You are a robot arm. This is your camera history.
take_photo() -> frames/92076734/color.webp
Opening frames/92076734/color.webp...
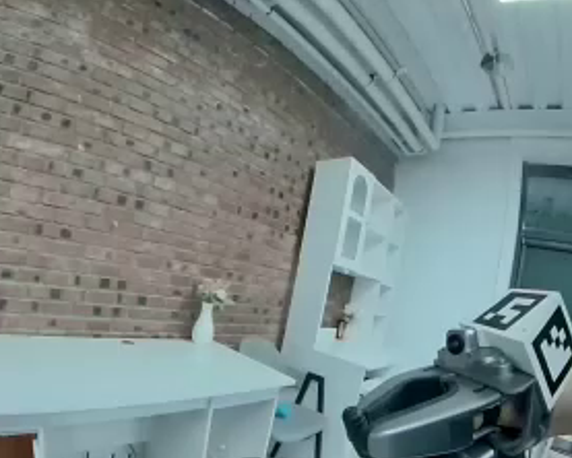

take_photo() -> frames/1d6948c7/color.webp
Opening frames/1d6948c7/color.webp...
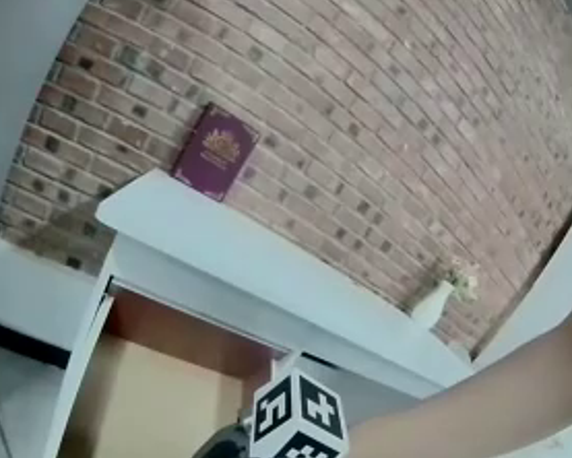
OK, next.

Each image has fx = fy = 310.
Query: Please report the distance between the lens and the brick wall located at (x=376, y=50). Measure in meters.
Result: 0.94 m.
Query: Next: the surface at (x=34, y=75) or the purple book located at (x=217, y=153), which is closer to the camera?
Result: The surface at (x=34, y=75).
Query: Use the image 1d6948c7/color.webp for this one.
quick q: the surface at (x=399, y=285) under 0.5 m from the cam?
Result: No.
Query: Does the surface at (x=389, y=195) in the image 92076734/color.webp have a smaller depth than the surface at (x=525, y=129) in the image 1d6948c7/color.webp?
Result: No.
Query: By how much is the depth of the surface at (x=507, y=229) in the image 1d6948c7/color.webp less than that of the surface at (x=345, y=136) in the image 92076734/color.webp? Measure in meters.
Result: 1.11 m.
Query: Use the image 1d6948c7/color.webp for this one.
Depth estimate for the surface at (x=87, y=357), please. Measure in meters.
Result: 0.30 m.
